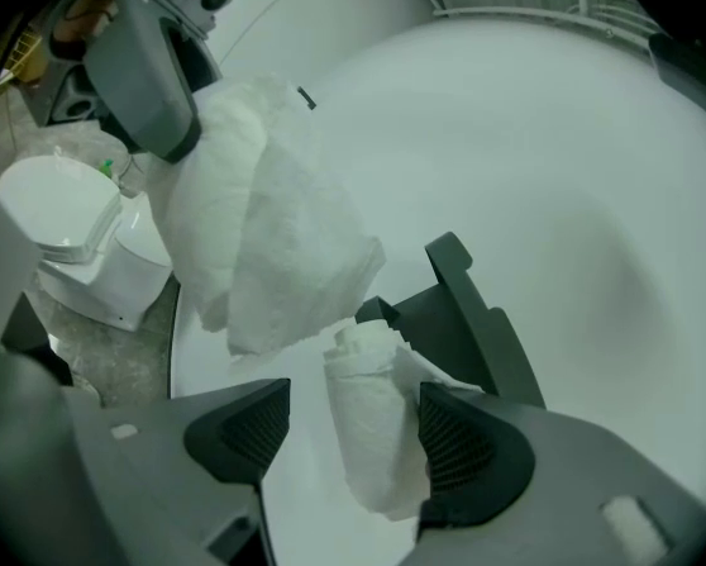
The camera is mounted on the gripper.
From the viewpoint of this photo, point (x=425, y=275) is 0.198 m away.
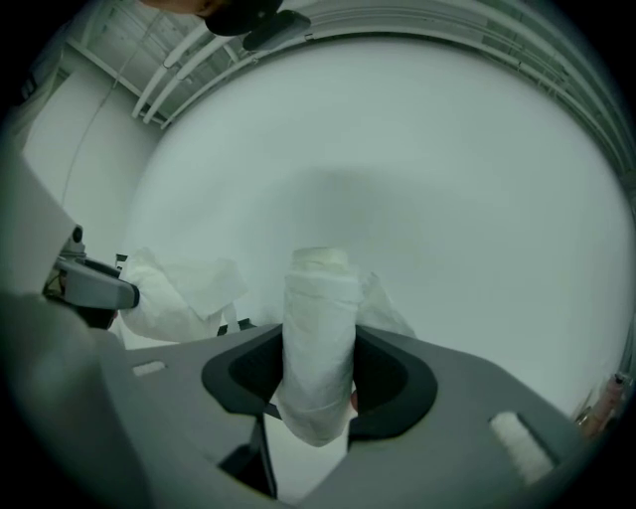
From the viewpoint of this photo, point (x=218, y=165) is 0.331 m away.
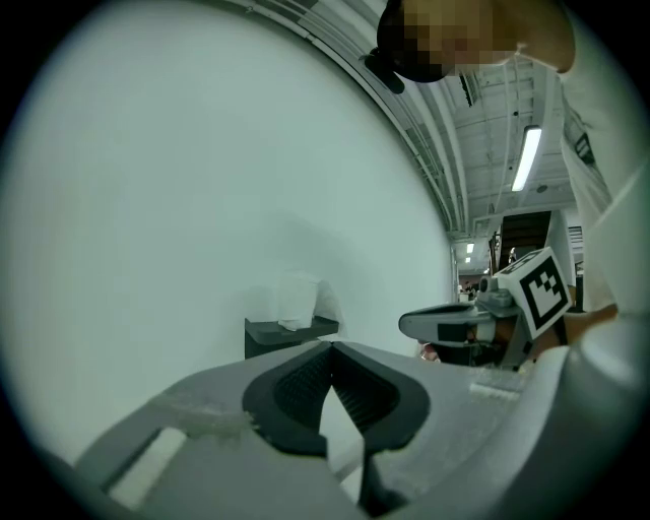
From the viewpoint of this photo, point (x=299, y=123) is 0.348 m away.
